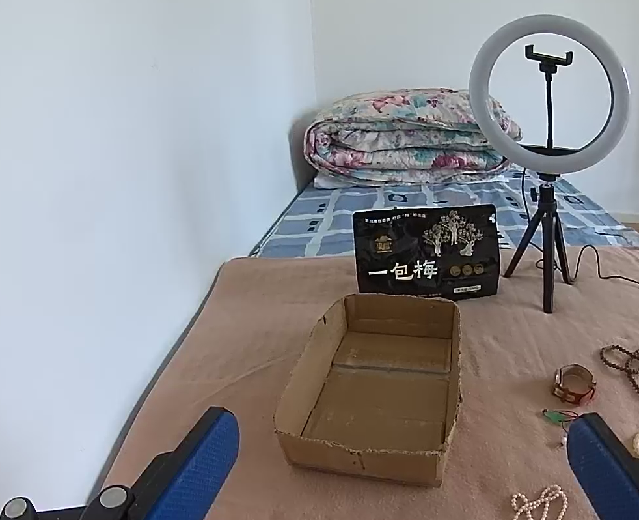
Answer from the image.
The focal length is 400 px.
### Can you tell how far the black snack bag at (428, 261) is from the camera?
Around 0.624 metres

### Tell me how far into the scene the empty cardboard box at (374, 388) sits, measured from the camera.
Around 0.464 metres

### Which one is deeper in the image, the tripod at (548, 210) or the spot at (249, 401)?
The tripod at (548, 210)

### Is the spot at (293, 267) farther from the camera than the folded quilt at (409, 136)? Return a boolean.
False

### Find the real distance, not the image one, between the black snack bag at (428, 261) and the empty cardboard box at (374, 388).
Around 0.246 metres

